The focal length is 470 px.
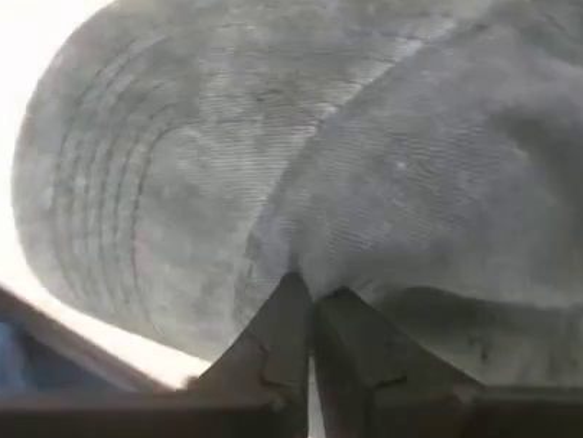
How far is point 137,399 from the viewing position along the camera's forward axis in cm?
3.4

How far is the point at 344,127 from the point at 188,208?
0.142ft

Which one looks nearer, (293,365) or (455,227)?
(293,365)

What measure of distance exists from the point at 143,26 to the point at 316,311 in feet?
0.284

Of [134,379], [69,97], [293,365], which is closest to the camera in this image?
[293,365]

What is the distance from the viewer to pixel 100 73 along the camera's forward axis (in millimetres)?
122

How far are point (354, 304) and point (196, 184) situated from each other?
0.164 ft

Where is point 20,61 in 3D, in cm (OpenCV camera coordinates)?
(-9.9, -5.8, 16.3)

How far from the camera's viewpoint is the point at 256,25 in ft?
0.359

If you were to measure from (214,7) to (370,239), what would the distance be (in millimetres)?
68

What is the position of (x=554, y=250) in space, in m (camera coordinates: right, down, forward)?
(0.059, 0.007, 0.108)

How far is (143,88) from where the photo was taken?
118 millimetres

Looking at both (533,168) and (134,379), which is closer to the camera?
(533,168)

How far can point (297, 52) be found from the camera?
10.6cm

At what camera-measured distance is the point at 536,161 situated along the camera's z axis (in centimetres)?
10.2

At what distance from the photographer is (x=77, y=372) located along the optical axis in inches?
9.32

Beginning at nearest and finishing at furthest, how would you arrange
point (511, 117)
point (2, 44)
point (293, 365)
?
1. point (293, 365)
2. point (511, 117)
3. point (2, 44)

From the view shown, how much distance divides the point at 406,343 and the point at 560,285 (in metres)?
0.059

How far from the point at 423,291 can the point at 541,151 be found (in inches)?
1.53

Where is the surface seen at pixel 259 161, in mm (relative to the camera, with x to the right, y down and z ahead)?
(-8, -13, 109)

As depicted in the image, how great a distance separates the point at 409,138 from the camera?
0.331 ft

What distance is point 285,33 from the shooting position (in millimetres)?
107
